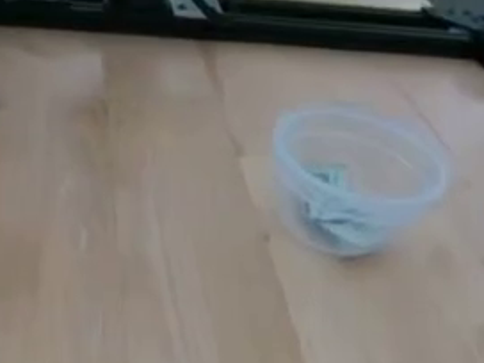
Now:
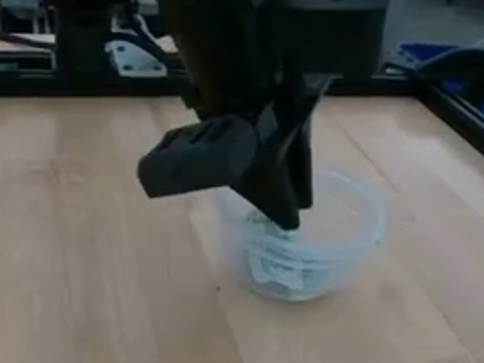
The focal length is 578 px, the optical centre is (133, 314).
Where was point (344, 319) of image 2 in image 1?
[393, 278]
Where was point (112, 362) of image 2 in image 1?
[159, 304]
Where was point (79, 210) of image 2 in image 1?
[127, 149]
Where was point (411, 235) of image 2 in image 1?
[466, 200]
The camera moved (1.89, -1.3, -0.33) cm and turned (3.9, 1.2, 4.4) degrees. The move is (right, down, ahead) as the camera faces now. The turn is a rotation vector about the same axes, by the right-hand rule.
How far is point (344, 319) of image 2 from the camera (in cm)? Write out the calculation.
Match in image 1: (393, 278)
Lens distortion: small
Corrected for the turn = (393, 278) rotated by (-3.9, -1.2, -4.4) degrees = (376, 298)
Shift in x = 376 − 344 = 32 px
Pixels from centre = 376 − 133 = 243 px
Depth = (focal length × move right − pixels from centre × move ahead) ÷ shift = (578 × 1.89 − 243 × (-0.33)) ÷ 32 = (1092.42 − (-80.19)) ÷ 32 = 1172.61 ÷ 32 = 36.6 cm
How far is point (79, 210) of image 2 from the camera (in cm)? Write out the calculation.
Match in image 1: (127, 149)
Lens distortion: small
Corrected for the turn = (127, 149) rotated by (-3.9, -1.2, -4.4) degrees = (104, 192)
Shift in x = 104 − 79 = 25 px
Pixels from centre = 104 − 133 = -29 px
Depth = (focal length × move right − pixels from centre × move ahead) ÷ shift = (578 × 1.89 − (-29) × (-0.33)) ÷ 25 = (1092.42 − 9.57) ÷ 25 = 1082.85 ÷ 25 = 43.3 cm
